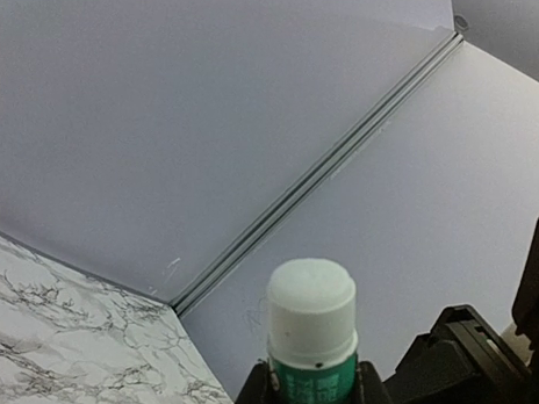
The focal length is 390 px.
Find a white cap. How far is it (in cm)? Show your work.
Location: (309, 290)
Endpoints: (270, 314), (355, 313)
Size in the image = sqrt((355 - 270)^2 + (314 - 313)^2) = 85 px
Actual size ≈ 1.6 cm
Distance = focal length * actual size / size in the image = 390 * 1.6 / 85 = 7.3 cm
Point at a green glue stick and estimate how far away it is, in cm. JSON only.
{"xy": [311, 341], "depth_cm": 7.0}
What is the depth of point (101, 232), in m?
0.586
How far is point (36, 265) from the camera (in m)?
0.459
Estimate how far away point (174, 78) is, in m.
0.532
